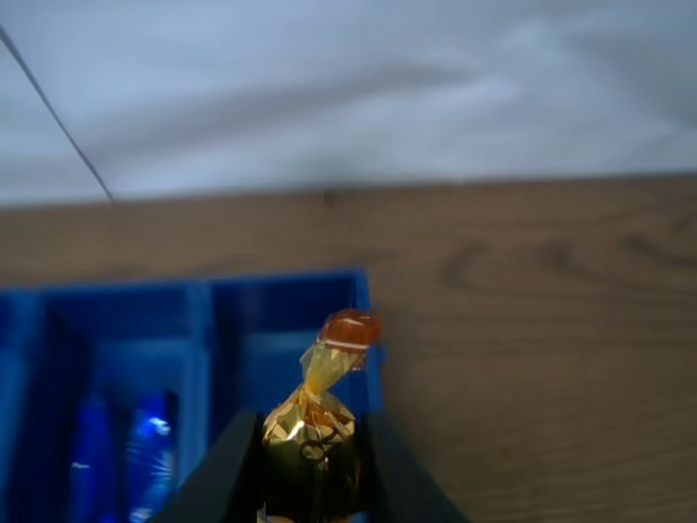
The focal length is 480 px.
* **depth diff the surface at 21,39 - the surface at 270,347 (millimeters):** -84
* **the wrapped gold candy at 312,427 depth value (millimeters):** 81
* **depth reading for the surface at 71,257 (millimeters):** 372
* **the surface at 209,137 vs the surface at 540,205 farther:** surface at 540,205
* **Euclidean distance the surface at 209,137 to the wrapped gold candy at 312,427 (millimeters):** 305
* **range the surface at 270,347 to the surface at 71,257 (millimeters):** 183
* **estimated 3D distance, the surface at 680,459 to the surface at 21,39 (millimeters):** 489
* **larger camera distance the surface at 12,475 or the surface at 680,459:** surface at 680,459
